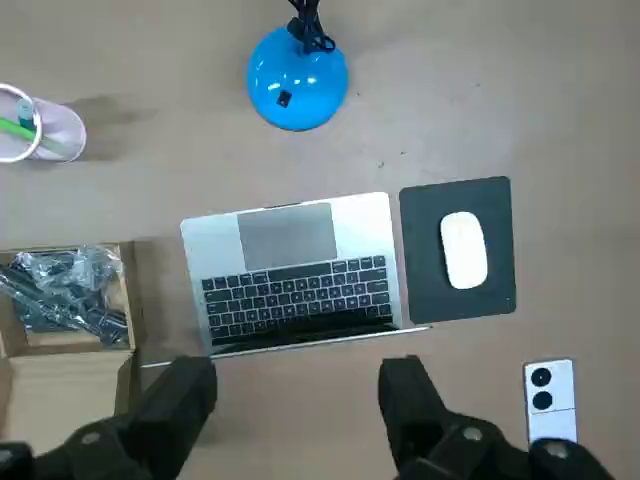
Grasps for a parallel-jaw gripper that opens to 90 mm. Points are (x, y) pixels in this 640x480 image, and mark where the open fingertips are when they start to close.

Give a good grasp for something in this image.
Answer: [[435, 254], [486, 244]]

